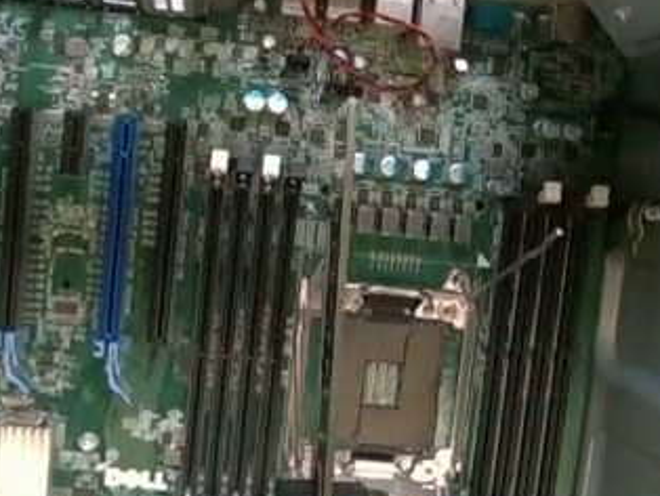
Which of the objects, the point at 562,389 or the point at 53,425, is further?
the point at 562,389

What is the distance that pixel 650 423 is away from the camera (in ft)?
1.086

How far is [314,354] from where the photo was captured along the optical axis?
0.351 m

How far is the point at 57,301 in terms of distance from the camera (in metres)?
0.333

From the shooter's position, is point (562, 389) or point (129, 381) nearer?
point (129, 381)

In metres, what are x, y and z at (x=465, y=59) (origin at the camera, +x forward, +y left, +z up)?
(0.353, -0.056, 0.078)

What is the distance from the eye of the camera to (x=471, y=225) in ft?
1.175

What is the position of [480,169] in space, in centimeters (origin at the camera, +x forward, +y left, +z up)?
(35.7, -6.3, 3.3)

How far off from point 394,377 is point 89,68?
7.13 inches

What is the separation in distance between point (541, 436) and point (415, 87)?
16.1cm

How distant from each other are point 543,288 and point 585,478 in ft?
0.285

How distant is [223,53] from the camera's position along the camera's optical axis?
33.9 centimetres

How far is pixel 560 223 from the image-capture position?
0.361 metres

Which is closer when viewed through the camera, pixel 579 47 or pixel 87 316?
pixel 87 316

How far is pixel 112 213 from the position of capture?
32.7cm

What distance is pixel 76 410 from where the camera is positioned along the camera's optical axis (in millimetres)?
336

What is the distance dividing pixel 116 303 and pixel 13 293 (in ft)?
0.136

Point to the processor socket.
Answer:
(394,385)
